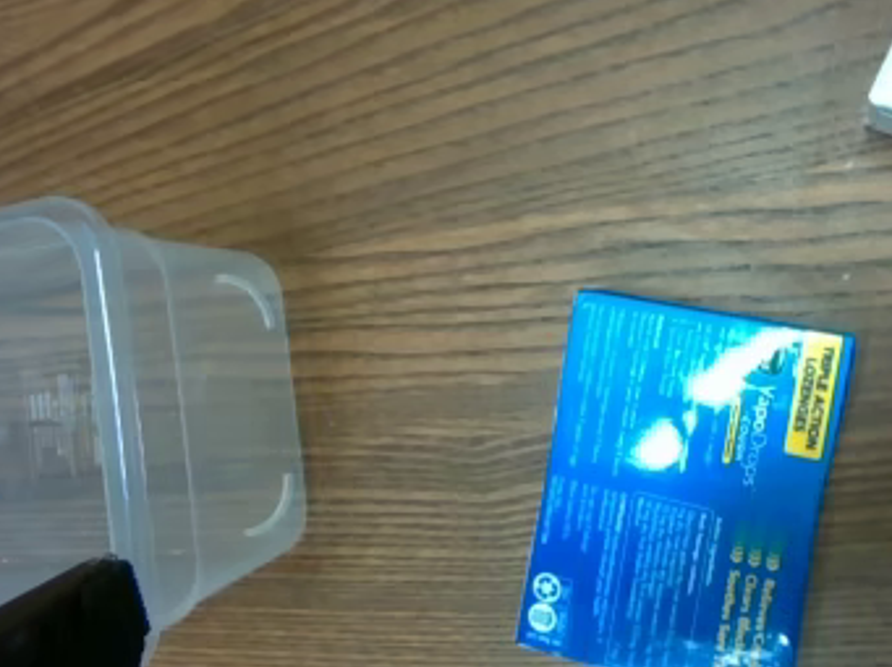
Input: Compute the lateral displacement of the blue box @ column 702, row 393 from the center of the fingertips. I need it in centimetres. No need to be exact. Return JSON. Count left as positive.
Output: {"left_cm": -5}
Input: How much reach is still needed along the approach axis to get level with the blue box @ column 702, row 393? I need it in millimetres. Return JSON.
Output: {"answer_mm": 138}
